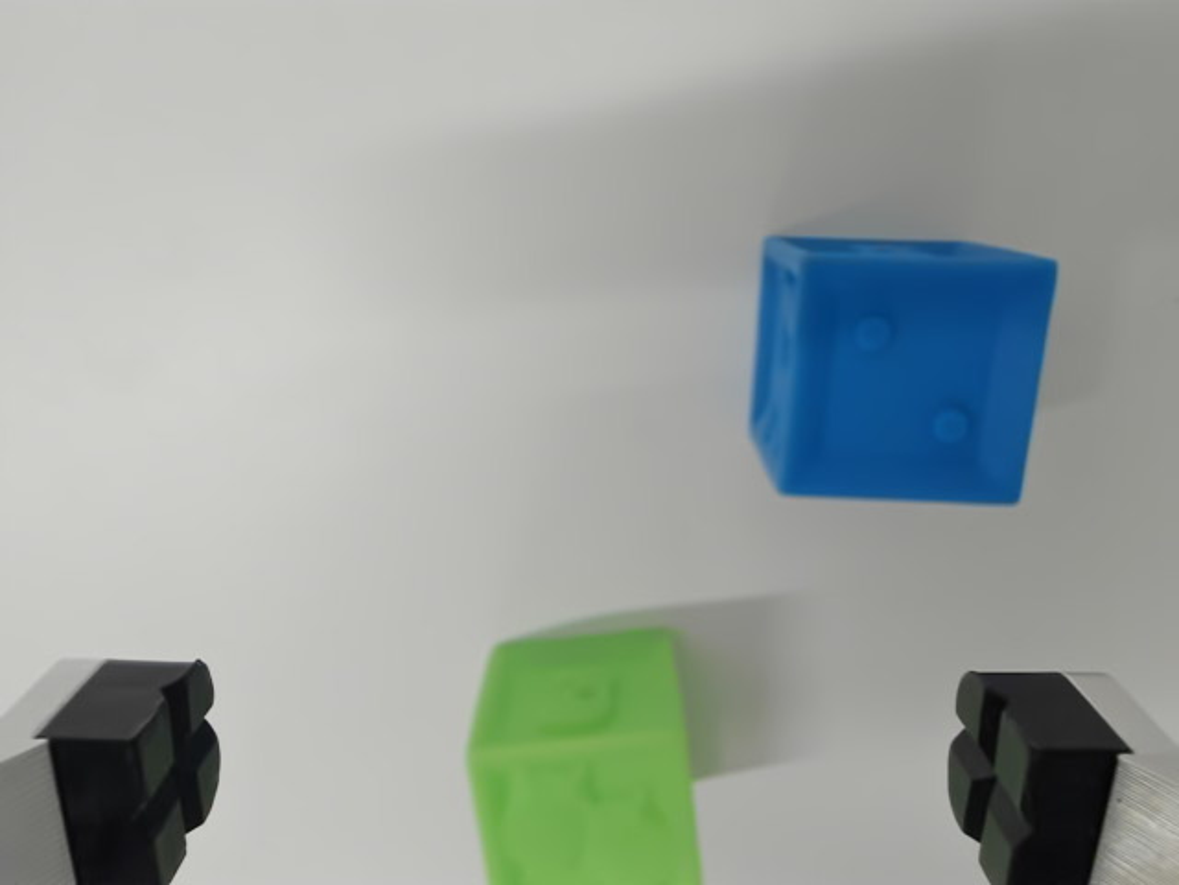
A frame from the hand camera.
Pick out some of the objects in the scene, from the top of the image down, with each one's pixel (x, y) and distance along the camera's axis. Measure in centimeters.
blue cube: [885, 369], 20.0 cm
green cube: [581, 762], 22.5 cm

